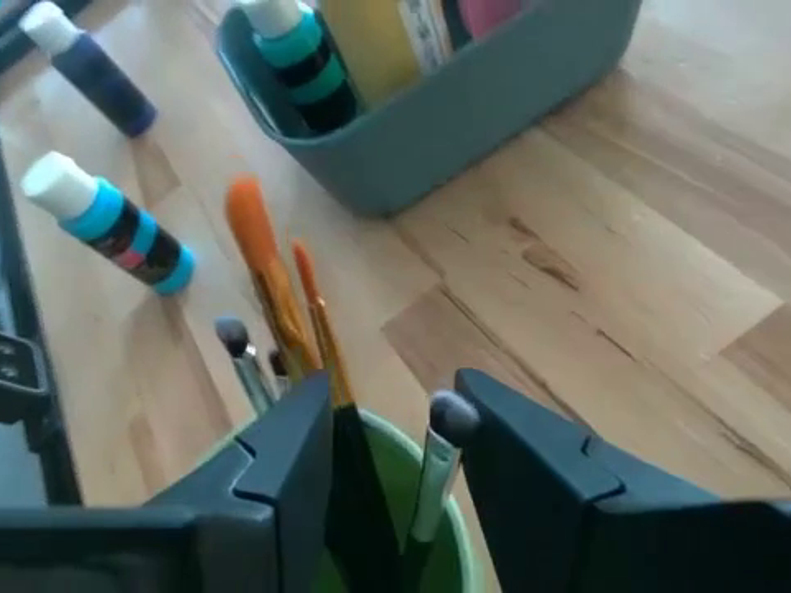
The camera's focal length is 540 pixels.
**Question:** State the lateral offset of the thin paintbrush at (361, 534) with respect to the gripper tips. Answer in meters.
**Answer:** 0.008 m to the left, roughly.

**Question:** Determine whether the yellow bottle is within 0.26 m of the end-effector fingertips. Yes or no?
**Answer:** yes

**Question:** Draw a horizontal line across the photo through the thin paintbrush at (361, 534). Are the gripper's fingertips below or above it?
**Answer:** The gripper's fingertips appear above the thin paintbrush at (361, 534) in the photo.

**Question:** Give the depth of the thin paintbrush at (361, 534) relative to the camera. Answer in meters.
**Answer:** Somewhere near 0.121 m.

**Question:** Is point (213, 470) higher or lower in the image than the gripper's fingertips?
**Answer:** In the image, point (213, 470) appears lower than the gripper's fingertips.

